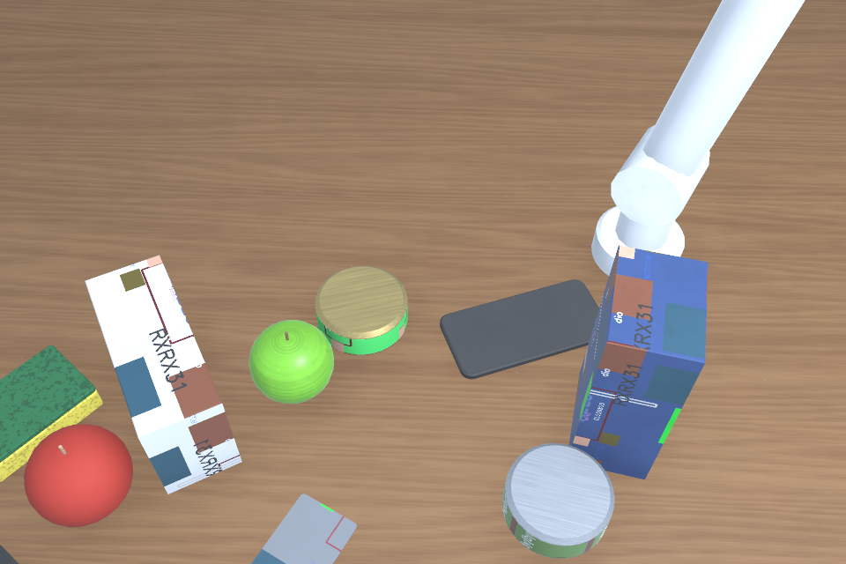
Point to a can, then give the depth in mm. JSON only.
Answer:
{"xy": [558, 500], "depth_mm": 625}

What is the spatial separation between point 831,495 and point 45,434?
651 mm

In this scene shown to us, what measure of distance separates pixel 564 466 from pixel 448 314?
0.193m

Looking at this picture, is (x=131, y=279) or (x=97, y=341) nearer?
(x=131, y=279)

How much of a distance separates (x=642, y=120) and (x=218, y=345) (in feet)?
1.832

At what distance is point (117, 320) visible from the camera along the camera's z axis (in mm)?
650

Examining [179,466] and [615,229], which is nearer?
[179,466]

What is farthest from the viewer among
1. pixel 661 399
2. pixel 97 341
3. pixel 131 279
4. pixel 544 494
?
pixel 97 341

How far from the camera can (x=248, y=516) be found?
650mm

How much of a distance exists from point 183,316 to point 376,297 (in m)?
0.177

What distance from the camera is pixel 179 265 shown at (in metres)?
0.813

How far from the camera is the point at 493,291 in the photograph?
79.9 centimetres

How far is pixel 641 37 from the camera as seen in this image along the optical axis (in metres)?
1.074

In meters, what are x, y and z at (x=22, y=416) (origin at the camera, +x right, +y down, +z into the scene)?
(-0.331, 0.111, 0.671)

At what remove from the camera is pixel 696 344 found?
0.548 meters

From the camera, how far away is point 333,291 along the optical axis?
751 millimetres

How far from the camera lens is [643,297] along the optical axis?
57.2 cm

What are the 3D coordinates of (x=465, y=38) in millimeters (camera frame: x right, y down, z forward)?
(56, -320, 1066)
